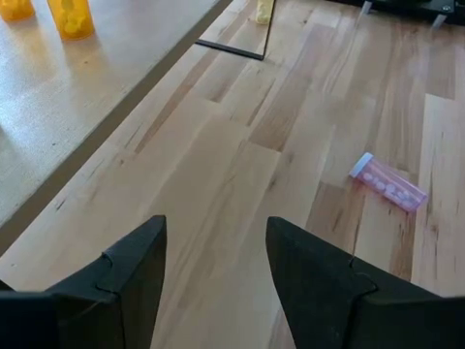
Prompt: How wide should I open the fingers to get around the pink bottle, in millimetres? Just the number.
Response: 24

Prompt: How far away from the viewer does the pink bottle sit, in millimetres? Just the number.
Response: 287

